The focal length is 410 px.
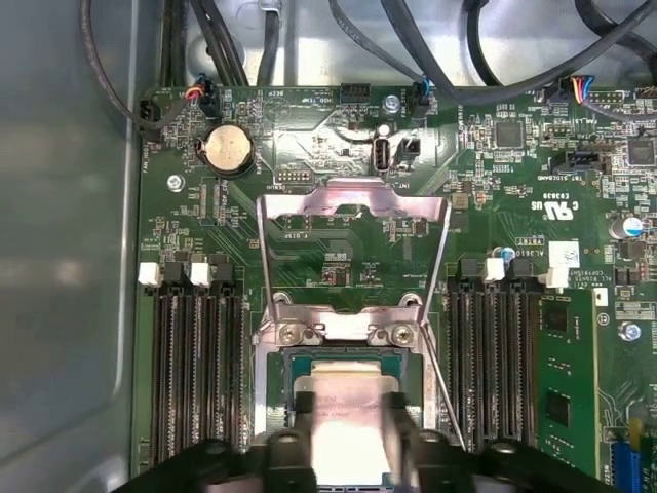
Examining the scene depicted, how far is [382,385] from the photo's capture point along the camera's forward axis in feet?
0.501

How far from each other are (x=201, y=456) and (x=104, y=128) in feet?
0.409

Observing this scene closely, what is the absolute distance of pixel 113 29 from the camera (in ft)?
0.524

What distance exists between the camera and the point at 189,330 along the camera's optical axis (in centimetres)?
17.0

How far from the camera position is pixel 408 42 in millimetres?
138

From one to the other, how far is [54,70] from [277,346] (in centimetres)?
12.3

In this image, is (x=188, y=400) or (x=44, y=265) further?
(x=188, y=400)

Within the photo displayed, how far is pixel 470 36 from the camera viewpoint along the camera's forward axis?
0.618 feet

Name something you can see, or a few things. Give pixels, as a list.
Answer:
- cpu cover (354,196)

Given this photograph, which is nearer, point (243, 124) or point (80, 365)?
point (80, 365)

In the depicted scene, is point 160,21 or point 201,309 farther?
point 160,21

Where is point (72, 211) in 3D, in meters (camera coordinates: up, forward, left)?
(0.013, 0.136, 0.085)

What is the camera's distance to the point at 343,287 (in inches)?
6.85

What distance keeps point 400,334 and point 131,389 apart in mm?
116

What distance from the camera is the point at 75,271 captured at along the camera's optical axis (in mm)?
138

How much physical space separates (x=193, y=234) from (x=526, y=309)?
14.4 centimetres

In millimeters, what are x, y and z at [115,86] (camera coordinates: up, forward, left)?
(66, 162, 84)

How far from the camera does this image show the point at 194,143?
176 millimetres
